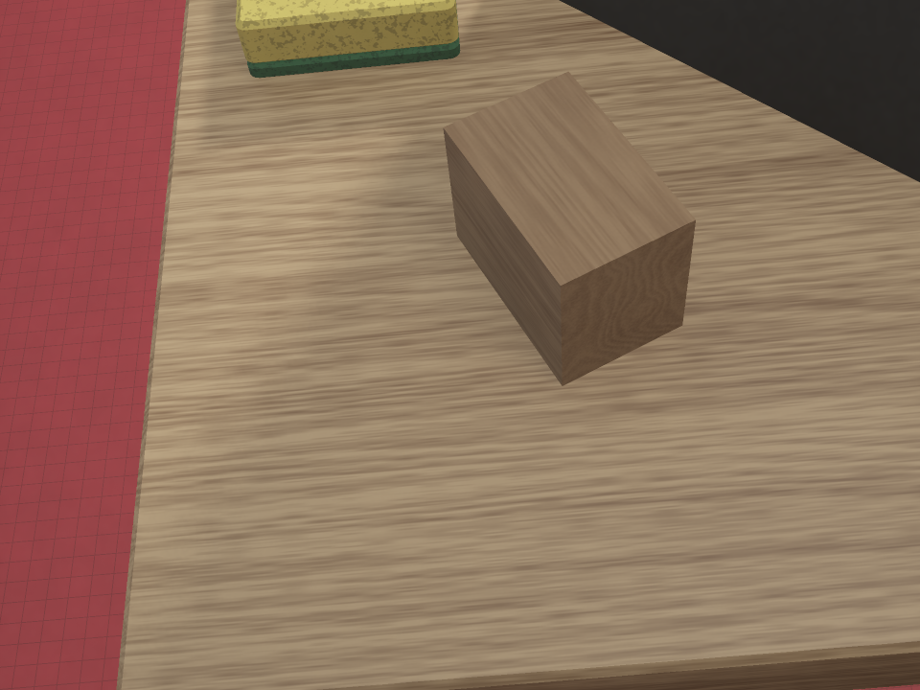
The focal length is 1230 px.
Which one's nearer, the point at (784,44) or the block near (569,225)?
Pretty sure it's the block near (569,225).
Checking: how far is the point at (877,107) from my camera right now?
Maybe 36.7 cm.
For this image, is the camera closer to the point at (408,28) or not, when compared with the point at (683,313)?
nope
